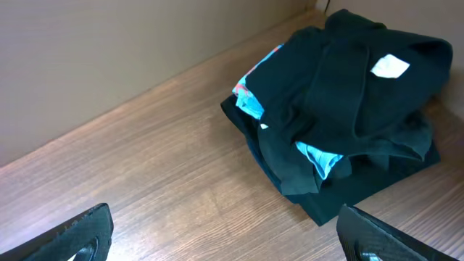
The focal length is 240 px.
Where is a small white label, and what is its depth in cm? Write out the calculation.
Location: (390, 67)
Edge pixels: (378, 62), (401, 74)
Size in pixels = sqrt((401 - 378)^2 + (74 - 62)^2) = 26 px
True size: about 2.8 cm
Distance = focal length * true size / size in pixels = 240 * 2.8 / 26 = 25.8 cm
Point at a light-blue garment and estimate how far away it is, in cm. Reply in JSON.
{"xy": [324, 159], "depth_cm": 31.4}
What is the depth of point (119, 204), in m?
0.448
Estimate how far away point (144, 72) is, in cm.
51.8
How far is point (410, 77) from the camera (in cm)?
25.9
